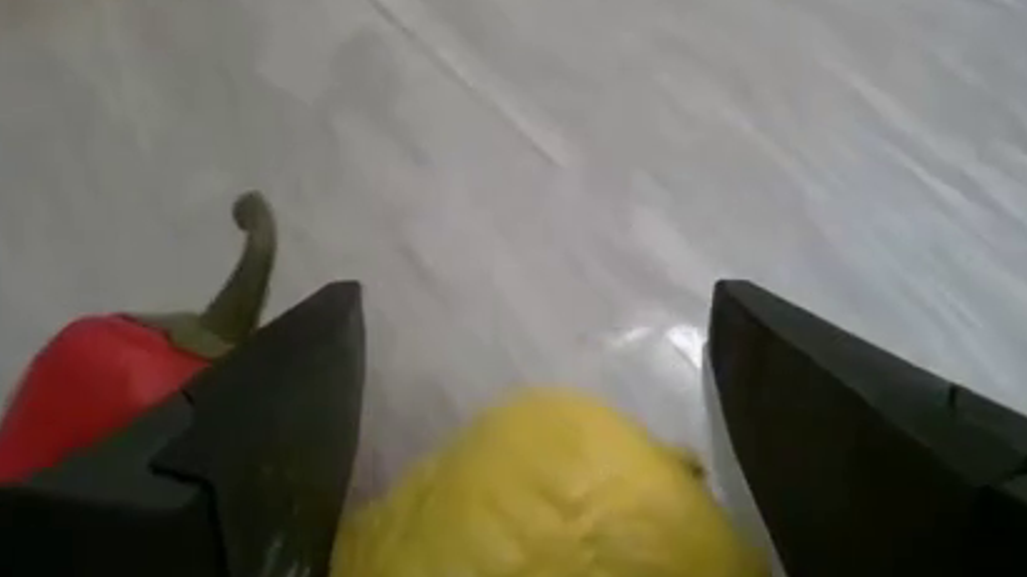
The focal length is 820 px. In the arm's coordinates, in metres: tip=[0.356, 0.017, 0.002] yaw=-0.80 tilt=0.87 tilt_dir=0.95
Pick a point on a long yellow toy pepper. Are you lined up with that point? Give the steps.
Long yellow toy pepper: at (540, 515)
Spot straight below the gripper: (546, 354)
Gap right in the image ≈ 0.001 m
Gap up in the image ≈ -0.025 m
Image right, in the arm's axes = (cos(yaw), sin(yaw)) = (cos(-0.80), sin(-0.80)) = (0.697, -0.717)
Image up, in the arm's axes = (-sin(yaw), cos(yaw)) = (0.717, 0.697)
Move = gap right × image right + gap up × image up = 0.001 × (0.697, -0.717) + (-0.025) × (0.717, 0.697) = (-0.017, -0.018) m
Goal = tip + move = (0.356, 0.017) + (-0.017, -0.018) = (0.339, -0.001) m
Distance to move = √((-0.017)² + (-0.018)²) = 0.025 m
Lined up (within 0.02 m)? 0.025 ≥ 0.02, so no
